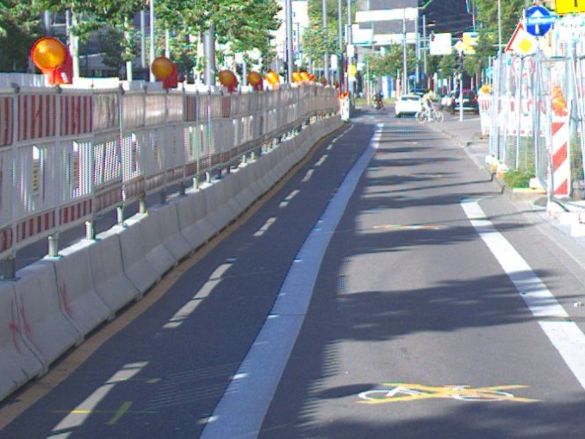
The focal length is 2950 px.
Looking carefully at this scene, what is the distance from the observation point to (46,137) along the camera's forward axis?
16.5 meters

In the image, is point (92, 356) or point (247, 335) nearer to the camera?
point (92, 356)

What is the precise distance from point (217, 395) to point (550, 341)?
4.14 meters

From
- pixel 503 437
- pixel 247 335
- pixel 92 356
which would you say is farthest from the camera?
pixel 247 335

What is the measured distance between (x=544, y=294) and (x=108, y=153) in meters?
4.58

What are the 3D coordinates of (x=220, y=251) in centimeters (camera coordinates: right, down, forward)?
(-68, 30, 2771)

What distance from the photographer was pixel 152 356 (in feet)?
57.0

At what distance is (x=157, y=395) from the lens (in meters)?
15.1

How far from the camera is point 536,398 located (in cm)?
1505

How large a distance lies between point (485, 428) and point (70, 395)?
8.17 ft

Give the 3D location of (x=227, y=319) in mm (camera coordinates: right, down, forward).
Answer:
(-441, 679, 20313)

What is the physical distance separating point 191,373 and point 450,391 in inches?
64.0

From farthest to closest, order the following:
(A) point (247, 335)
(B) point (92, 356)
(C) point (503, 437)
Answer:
(A) point (247, 335)
(B) point (92, 356)
(C) point (503, 437)

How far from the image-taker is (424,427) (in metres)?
13.7

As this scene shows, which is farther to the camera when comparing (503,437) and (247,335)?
(247,335)

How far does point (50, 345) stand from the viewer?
16.0 m

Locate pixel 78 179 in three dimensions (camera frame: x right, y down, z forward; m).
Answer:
(-1.31, -0.24, 18.21)

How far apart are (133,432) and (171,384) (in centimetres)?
233

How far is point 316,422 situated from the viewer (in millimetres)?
13818

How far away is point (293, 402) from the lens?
14.8 m

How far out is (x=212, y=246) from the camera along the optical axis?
27685mm

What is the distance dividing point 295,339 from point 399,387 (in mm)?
3181
